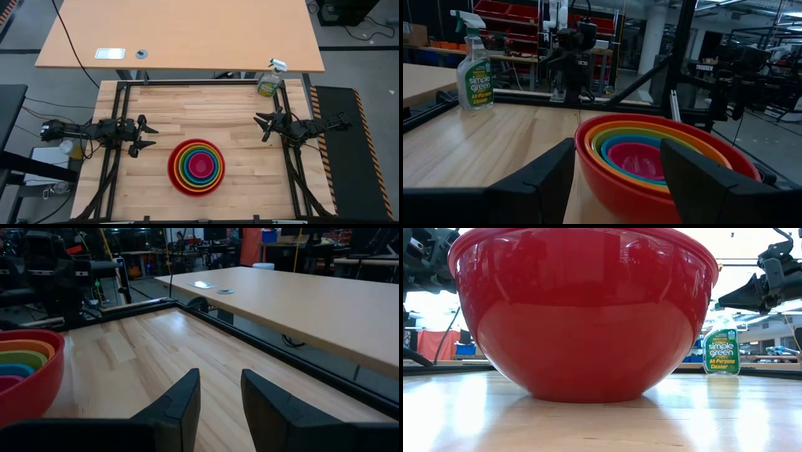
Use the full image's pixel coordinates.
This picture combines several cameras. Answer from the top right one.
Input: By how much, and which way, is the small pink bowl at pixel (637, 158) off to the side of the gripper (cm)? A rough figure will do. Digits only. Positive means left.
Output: -5
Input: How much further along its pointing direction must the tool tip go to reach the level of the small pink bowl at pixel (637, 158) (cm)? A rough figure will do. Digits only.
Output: 22
